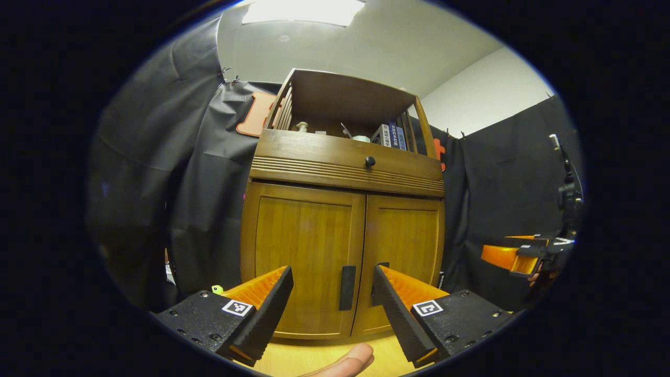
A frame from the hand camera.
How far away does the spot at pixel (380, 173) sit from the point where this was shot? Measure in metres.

0.393m

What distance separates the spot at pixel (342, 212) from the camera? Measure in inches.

13.8in

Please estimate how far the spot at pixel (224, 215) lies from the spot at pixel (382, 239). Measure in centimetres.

63.2cm

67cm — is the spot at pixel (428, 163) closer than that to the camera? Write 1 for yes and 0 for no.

1

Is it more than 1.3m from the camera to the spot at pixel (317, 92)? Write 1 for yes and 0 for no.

0

